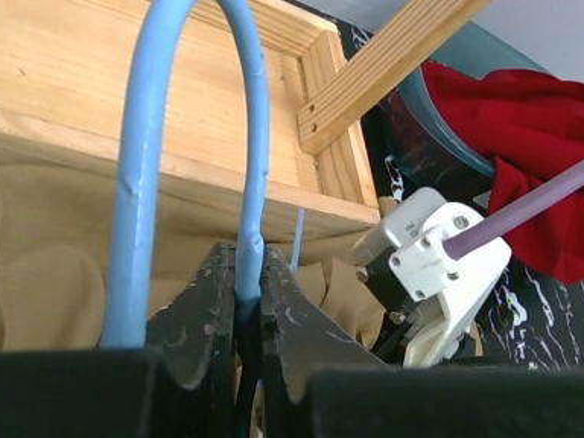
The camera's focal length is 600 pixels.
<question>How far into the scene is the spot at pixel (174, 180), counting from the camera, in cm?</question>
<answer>38.2</answer>
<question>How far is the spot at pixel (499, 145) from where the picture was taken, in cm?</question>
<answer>55.0</answer>
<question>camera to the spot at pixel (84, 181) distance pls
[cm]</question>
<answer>35.1</answer>
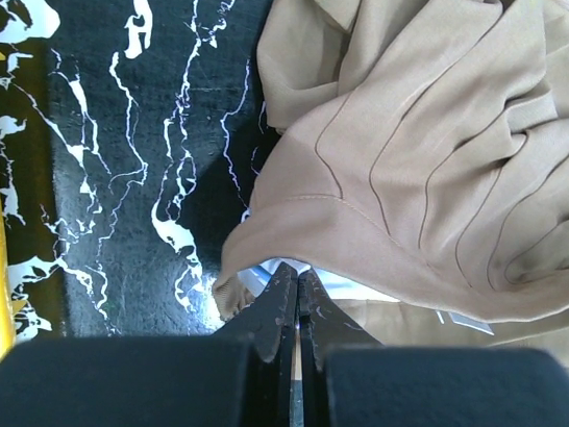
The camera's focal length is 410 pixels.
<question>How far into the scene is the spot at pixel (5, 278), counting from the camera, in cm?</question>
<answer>19.1</answer>
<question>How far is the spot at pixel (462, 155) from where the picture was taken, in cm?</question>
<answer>24.6</answer>
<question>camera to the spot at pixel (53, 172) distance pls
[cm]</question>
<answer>22.7</answer>
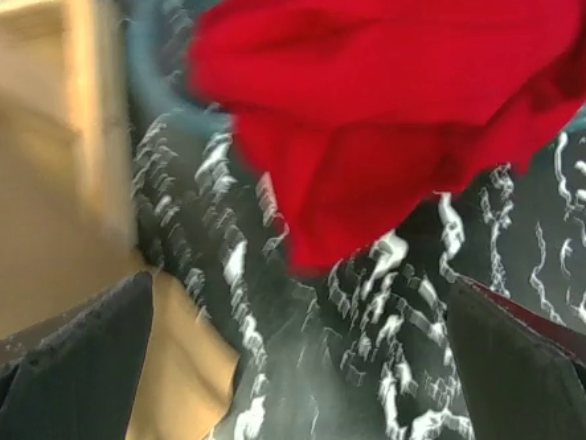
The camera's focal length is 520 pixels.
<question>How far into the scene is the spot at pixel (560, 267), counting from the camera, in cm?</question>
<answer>39.3</answer>
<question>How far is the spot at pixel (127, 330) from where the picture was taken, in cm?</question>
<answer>13.0</answer>
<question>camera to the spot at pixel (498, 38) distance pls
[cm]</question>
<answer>29.2</answer>
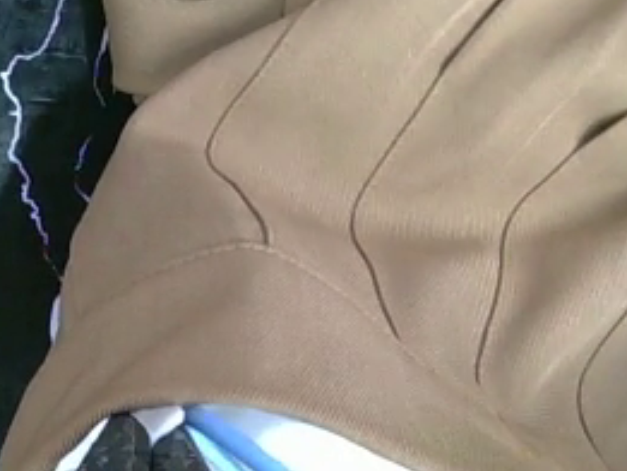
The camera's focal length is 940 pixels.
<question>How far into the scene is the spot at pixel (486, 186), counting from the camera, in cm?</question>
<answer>25.5</answer>
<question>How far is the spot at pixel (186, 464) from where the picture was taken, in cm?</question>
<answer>11.3</answer>
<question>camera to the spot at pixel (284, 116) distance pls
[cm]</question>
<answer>22.4</answer>
